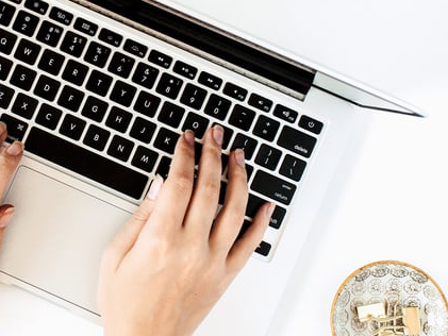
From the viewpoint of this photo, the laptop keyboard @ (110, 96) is 820 mm away.
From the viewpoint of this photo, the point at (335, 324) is 857 mm away.
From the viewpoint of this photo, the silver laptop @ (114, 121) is 822 mm away.
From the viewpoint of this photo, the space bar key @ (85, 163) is 824 mm away.
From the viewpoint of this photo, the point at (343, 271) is 866 mm away.
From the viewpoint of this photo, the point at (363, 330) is 863 mm away.
